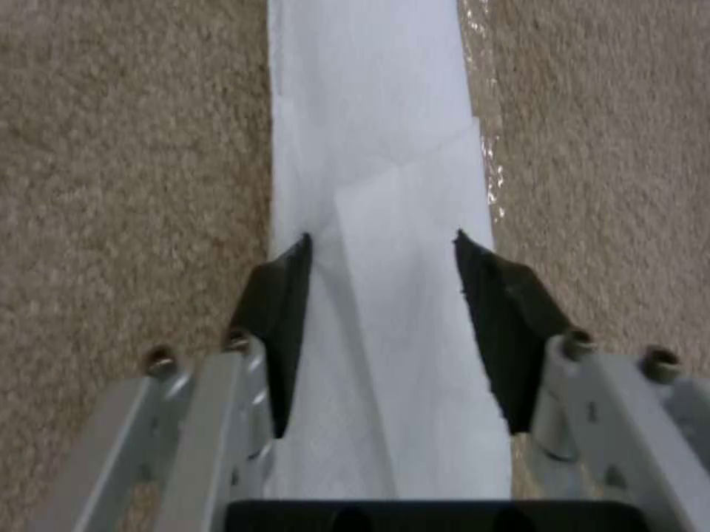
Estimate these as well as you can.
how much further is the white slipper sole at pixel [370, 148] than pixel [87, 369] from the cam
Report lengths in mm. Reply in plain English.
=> Depth-wise, the white slipper sole at pixel [370, 148] exceeds pixel [87, 369] by 37 millimeters.
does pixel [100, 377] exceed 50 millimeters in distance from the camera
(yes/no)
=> Yes
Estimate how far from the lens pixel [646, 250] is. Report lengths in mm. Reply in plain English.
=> From the viewpoint of this photo, pixel [646, 250] is 205 millimeters away.
